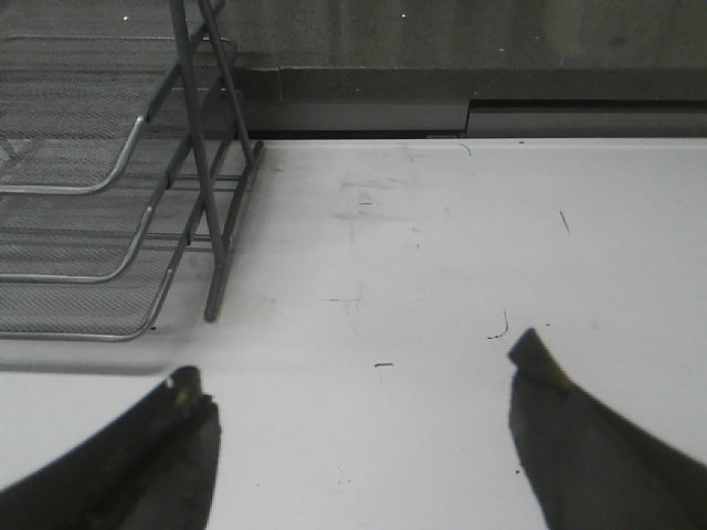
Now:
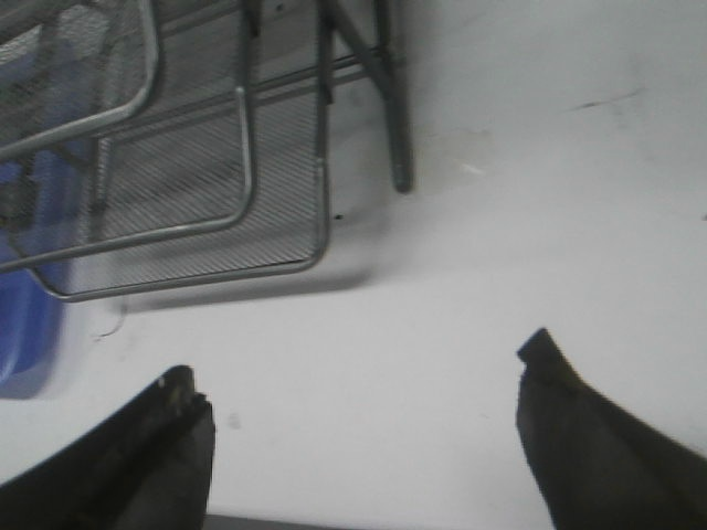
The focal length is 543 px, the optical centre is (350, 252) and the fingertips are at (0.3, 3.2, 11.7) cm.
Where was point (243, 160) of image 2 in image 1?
[130, 246]
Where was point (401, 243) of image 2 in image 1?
[195, 351]
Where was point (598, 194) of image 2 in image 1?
[326, 345]
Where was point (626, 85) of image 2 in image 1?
[355, 295]
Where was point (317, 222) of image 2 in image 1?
[149, 310]
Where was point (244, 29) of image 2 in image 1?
[163, 183]
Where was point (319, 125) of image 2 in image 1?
[177, 254]
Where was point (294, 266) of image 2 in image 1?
[117, 337]
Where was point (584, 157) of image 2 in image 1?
[324, 325]
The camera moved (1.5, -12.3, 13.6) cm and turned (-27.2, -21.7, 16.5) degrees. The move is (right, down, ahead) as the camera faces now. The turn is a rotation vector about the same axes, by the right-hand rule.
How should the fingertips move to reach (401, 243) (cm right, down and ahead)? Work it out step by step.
In image 1: (195, 351)
Lens distortion: small
With the camera's turn undone = (195, 351) rotated by (27.2, 21.7, -16.5) degrees = (401, 99)
Disparity in y = 99 - 243 = -144 px
Pixels from centre = 99 - 252 = -153 px
Depth = (focal length * move down - pixels from centre * move ahead) / disparity = (543 * (-12.3) - (-153) * 13.6) / (-144) = (-6678.9 - (-2080.8)) / (-144) = -4598.1 / (-144) = 31.9 cm
Right of the camera = (x - centre x) * depth / focal length = (401 - 350) * 31.9 / 543 = 3.0 cm
Down from the camera = (y - centre y) * depth / focal length = (243 - 252) * 31.9 / 543 = -0.5 cm
Offset = (right, down, depth) - fingertips = (3.0, -0.5, 31.9) - (0.3, 3.2, 11.7) = (2.7, -3.7, 20.2) cm
Would closing now pinch that exact spot? no
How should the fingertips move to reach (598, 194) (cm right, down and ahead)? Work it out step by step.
In image 1: (326, 345)
Lens distortion: small
With the camera's turn undone = (326, 345) rotated by (27.2, 21.7, -16.5) degrees = (533, 49)
Disparity in y = 49 - 194 = -145 px
Pixels from centre = 49 - 252 = -203 px
Depth = (focal length * move down - pixels from centre * move ahead) / disparity = (543 * (-12.3) - (-203) * 13.6) / (-145) = (-6678.9 - (-2760.8)) / (-145) = -3918.1 / (-145) = 27.0 cm
Right of the camera: about 12.2 cm
Down from the camera: about -2.8 cm
Offset = (right, down, depth) - fingertips = (12.2, -2.8, 27.0) - (0.3, 3.2, 11.7) = (11.9, -6.0, 15.3) cm
Would closing now pinch that exact spot? no
